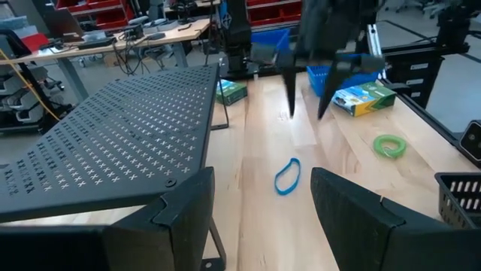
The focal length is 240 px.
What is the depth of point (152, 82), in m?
0.408
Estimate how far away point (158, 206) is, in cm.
7.0
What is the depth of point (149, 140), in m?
0.259
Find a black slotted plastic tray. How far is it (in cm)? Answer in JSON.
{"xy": [116, 155], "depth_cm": 24.5}
